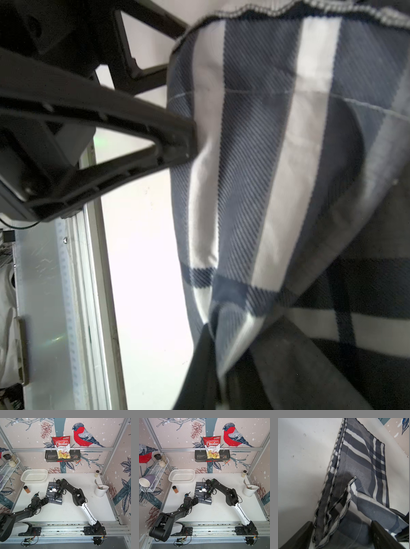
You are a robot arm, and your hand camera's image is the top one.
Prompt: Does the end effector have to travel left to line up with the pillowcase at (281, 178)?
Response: Nope.

